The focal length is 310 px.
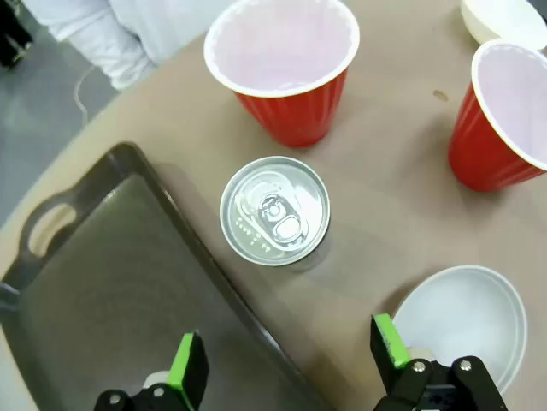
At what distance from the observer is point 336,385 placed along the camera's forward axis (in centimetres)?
22.2

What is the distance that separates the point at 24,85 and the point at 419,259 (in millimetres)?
2279

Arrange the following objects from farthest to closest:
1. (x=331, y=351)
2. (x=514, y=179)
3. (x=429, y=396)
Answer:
(x=331, y=351), (x=514, y=179), (x=429, y=396)

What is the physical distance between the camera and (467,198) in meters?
0.25

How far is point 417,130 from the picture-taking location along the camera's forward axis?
0.27 m

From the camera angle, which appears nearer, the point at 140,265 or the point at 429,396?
the point at 429,396

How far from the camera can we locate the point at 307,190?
0.692 feet

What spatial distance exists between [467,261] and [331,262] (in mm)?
130

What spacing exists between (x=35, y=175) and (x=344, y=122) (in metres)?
1.63

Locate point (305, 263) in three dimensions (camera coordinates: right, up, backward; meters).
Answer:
(0.031, -0.041, -0.246)

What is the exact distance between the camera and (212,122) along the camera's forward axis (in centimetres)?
27.9

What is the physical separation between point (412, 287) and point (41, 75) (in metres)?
2.17

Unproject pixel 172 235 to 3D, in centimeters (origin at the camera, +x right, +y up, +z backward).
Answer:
(-8.0, -1.9, -25.4)

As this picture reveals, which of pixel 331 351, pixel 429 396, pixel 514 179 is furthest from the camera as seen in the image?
pixel 331 351

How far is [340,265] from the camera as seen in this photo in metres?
0.24

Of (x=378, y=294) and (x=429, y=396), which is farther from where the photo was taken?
(x=378, y=294)

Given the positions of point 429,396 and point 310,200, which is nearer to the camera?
point 429,396

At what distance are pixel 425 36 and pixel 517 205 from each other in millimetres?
220

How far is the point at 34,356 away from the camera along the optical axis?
23.0 centimetres

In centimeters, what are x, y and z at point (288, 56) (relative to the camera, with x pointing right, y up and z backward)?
(1.7, 12.5, -22.9)

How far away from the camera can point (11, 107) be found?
142.9 centimetres

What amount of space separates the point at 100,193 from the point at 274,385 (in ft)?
0.76

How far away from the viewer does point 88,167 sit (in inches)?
10.93
